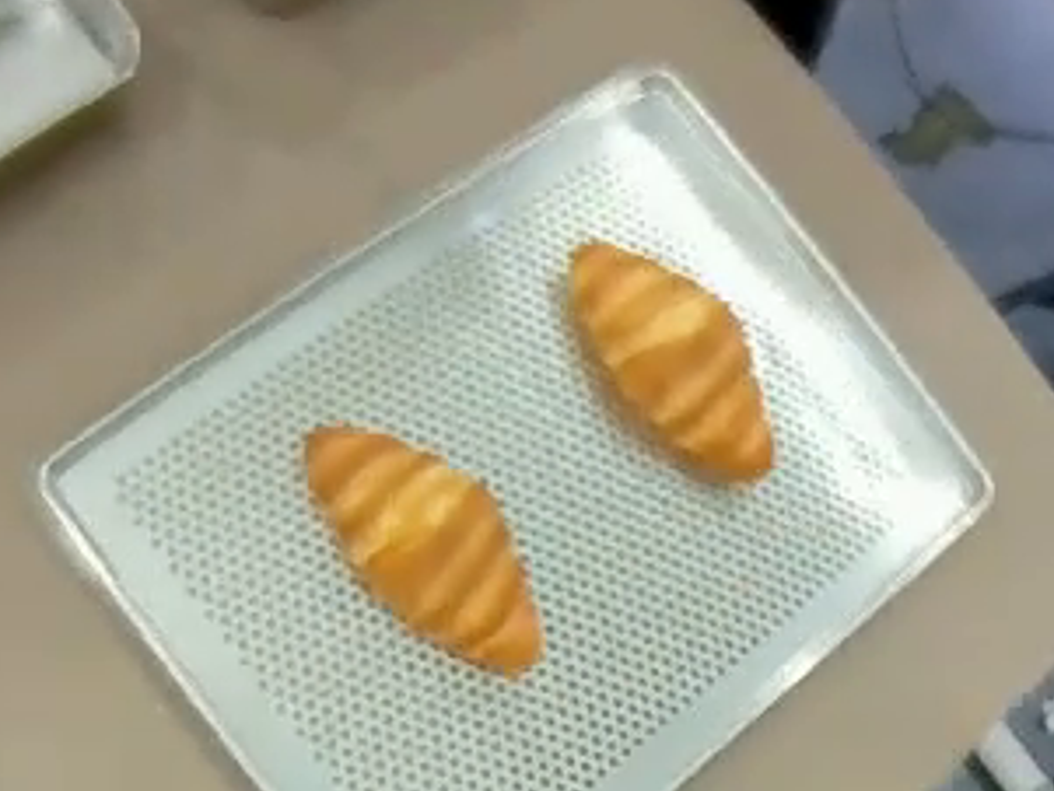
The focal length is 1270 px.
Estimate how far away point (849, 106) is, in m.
1.77
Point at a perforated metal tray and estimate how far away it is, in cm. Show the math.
Pixel: (446, 789)
Opposite edges: (339, 263), (716, 749)
Size in the image = sqrt((716 - 339)**2 + (749 - 263)**2) = 615 px
Real size ~ 30.8 cm
Distance = focal length * real size / size in the image = 1270 * 30.8 / 615 = 63.6 cm
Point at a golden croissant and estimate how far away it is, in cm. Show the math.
Pixel: (425, 540)
Opposite edges: (352, 427), (517, 674)
Size in the image = sqrt((517 - 352)**2 + (674 - 427)**2) = 297 px
Real size ~ 13.7 cm
Distance = focal length * real size / size in the image = 1270 * 13.7 / 297 = 58.6 cm
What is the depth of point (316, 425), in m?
0.61
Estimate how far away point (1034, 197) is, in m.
1.83
